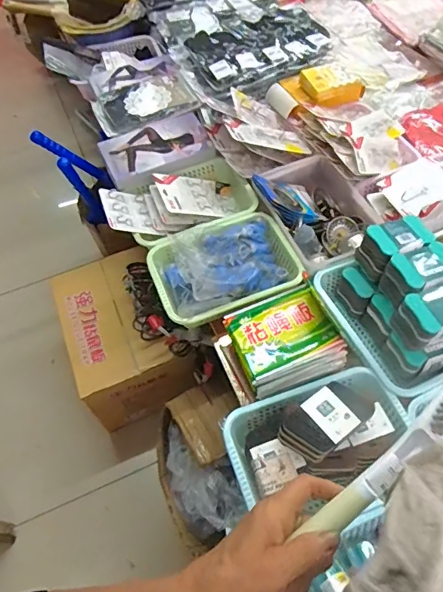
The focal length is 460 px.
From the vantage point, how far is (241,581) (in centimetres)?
31.9

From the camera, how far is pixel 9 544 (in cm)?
123.5

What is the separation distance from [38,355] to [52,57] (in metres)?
1.004

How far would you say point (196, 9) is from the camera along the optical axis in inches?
63.68

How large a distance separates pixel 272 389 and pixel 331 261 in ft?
1.053

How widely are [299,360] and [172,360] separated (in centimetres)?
51.2

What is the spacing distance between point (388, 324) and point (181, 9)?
1.391 metres

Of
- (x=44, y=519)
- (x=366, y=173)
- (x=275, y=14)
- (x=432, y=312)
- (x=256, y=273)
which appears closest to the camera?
(x=432, y=312)

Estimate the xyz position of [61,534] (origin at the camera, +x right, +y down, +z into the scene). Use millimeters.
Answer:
(-441, 656, 1256)

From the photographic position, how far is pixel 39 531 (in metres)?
1.250

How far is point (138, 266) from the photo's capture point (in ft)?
4.137

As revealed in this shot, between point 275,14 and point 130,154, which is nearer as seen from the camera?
point 130,154

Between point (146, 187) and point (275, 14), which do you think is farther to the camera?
point (275, 14)

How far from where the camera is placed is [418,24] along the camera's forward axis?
1688mm

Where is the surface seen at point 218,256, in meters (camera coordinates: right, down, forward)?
(-0.008, -0.089, 1.016)

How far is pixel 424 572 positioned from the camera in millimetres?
265

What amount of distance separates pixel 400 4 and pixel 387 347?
5.052 ft

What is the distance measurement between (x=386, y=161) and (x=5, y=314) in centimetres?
136.3

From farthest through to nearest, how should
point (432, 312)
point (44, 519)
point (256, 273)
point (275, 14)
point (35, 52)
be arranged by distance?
point (35, 52), point (275, 14), point (44, 519), point (256, 273), point (432, 312)

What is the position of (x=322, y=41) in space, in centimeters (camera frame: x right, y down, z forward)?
(29.8, -75.1, 134.3)

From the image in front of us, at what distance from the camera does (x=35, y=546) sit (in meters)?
1.238

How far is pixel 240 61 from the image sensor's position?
1.313 m

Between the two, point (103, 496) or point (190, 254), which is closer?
point (190, 254)
